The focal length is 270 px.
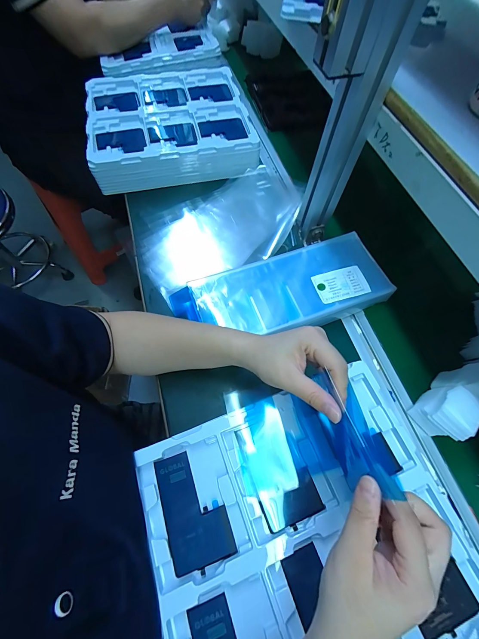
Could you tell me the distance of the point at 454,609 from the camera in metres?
0.263

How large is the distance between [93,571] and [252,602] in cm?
16.6

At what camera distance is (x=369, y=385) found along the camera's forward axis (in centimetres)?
34.9

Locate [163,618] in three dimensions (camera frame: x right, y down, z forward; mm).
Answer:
(-71, 280, 253)

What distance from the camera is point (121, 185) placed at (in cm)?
52.7

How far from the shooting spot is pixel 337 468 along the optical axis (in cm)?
30.9

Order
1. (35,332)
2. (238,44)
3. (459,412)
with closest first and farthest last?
(35,332) → (459,412) → (238,44)

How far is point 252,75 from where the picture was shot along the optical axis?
730 millimetres

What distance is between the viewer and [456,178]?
0.818 ft

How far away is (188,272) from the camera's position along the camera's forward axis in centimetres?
46.5

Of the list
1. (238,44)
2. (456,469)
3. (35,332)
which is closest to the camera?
(35,332)

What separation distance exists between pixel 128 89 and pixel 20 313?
634 mm

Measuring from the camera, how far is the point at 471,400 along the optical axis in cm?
31.5

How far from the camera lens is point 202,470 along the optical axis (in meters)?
0.313

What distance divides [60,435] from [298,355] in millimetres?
214

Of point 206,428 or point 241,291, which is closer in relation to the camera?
point 206,428

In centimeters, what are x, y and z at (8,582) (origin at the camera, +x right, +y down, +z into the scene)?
(-12.9, 14.7, 15.1)

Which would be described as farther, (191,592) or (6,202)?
(6,202)

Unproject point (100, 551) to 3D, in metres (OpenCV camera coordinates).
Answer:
(-0.109, 0.183, 0.212)

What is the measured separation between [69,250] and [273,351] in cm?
134.6

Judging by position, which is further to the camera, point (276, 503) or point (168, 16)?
point (168, 16)

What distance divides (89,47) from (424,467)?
106.1 centimetres

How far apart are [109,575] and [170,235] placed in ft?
1.485
